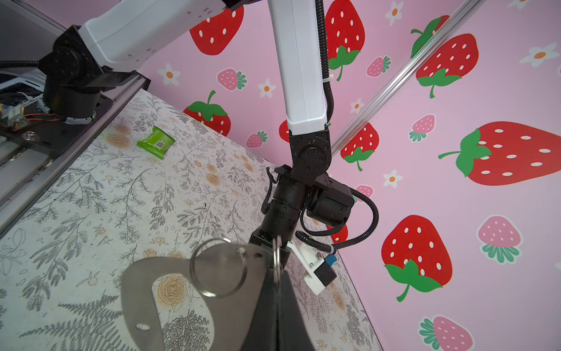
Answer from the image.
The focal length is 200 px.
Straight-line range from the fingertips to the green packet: 442 millimetres.
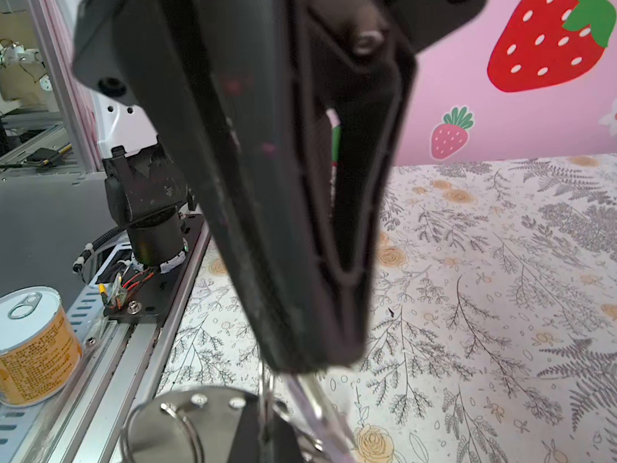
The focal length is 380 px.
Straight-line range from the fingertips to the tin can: 295 millimetres.
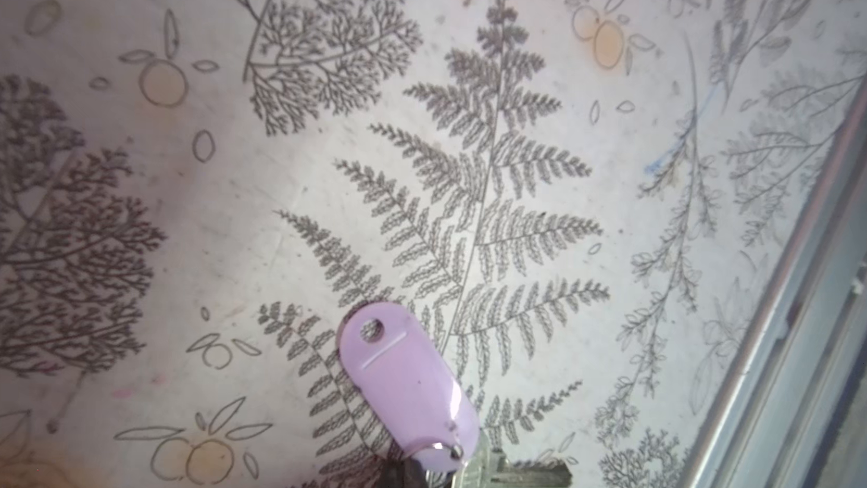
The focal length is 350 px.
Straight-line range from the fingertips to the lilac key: 29 millimetres.
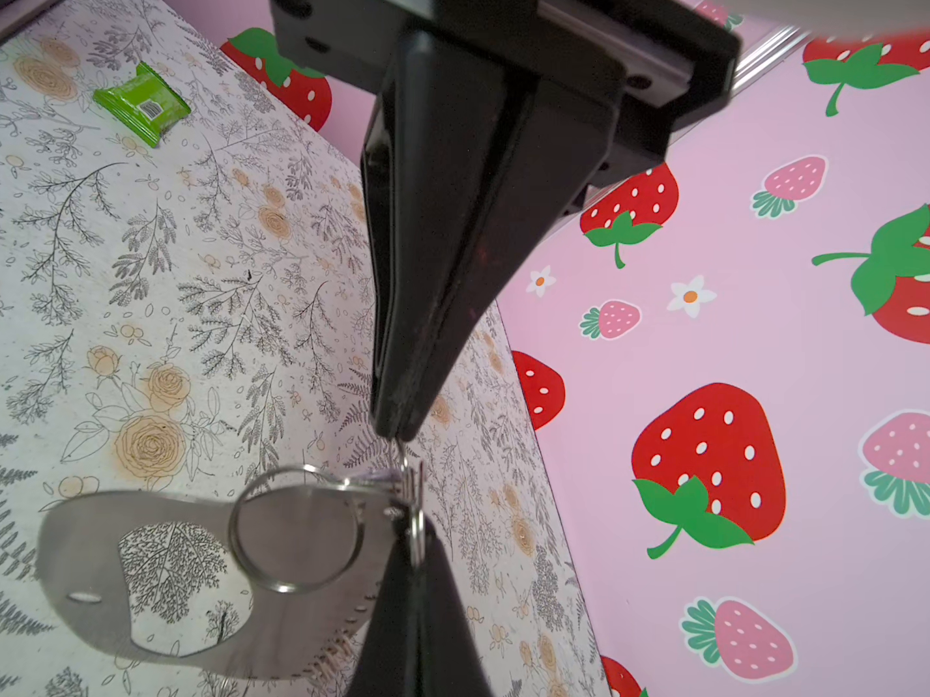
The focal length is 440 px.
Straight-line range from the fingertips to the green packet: 441 millimetres.
